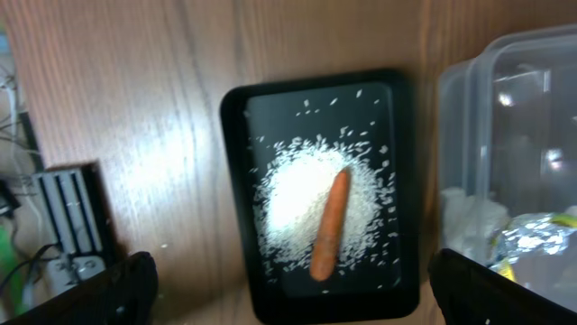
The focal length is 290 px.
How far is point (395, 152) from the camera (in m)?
0.327
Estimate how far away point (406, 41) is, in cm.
30.7
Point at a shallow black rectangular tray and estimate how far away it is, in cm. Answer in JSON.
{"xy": [236, 181], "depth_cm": 32.7}
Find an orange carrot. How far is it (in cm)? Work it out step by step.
Pixel: (329, 226)
Edge pixels: (320, 281), (340, 171)
Size in pixels = √((340 − 320)² + (281 − 171)²) = 112 px
Real size ≈ 13.1 cm
Distance = focal length × real size / size in pixels = 290 × 13.1 / 112 = 33.9 cm
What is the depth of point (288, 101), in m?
0.322
